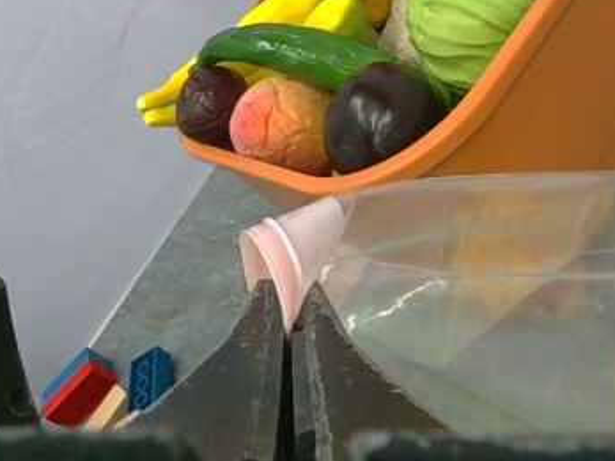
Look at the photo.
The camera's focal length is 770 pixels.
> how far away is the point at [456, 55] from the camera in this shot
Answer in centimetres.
37 cm
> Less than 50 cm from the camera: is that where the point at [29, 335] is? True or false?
false
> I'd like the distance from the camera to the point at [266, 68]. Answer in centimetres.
45 cm
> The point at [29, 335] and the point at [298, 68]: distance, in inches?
21 in
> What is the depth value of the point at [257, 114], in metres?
0.43 m
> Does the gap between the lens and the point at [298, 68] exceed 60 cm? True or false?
false
